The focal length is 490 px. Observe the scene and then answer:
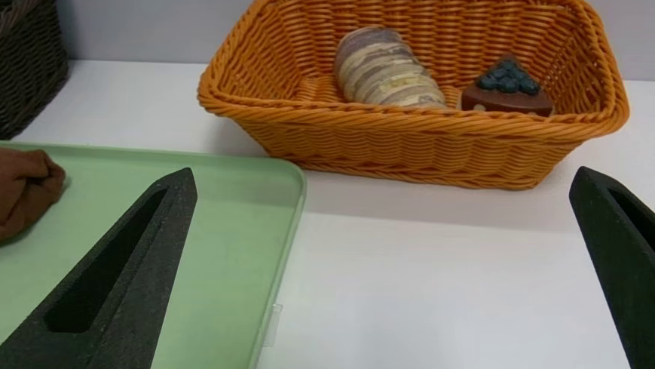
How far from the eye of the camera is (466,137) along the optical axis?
0.323 metres

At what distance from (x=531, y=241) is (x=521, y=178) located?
0.050 metres

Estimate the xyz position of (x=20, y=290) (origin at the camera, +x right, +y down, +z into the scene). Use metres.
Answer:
(-0.219, 0.076, 0.349)

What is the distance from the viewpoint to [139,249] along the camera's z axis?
0.090m

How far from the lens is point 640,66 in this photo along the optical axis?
0.472 m

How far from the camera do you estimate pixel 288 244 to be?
355mm

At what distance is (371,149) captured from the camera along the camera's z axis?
1.212ft

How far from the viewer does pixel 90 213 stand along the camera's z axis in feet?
1.316

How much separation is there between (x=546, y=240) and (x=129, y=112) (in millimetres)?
413

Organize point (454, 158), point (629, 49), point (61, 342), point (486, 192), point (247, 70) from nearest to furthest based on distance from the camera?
point (61, 342) → point (454, 158) → point (486, 192) → point (247, 70) → point (629, 49)

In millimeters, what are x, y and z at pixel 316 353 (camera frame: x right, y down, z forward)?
(-7, 105, 298)

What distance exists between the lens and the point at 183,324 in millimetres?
319

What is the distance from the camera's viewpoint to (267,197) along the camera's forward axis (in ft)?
1.304

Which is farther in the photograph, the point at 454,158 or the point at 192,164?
the point at 192,164

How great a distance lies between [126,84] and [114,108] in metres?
0.044

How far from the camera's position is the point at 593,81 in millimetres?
347

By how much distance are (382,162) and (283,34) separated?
0.176 metres

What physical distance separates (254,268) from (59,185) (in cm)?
19.0

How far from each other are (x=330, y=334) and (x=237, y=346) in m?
0.059

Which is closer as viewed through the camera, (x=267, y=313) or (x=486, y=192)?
(x=267, y=313)

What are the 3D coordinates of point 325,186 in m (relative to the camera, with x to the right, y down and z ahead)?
(-0.002, 0.002, 0.406)

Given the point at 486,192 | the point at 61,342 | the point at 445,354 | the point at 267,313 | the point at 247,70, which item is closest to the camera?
the point at 61,342

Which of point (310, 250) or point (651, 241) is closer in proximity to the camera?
point (651, 241)
